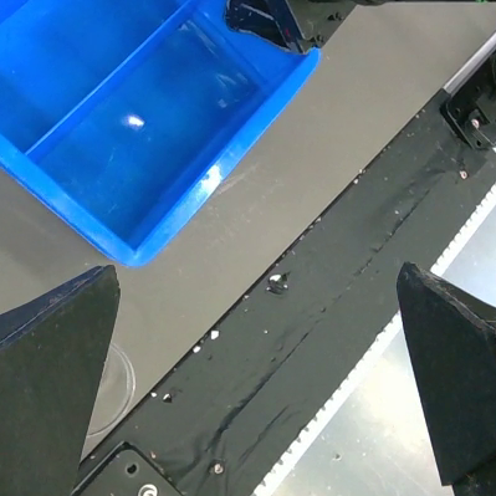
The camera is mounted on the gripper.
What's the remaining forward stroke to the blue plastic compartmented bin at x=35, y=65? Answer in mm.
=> 218 mm
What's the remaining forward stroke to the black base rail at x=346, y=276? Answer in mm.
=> 153 mm
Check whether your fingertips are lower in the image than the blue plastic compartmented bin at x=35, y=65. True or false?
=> true
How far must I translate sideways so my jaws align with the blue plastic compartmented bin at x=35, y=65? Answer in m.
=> left by 0.157 m
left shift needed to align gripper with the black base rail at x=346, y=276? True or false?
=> false
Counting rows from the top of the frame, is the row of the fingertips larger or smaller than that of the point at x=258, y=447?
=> smaller
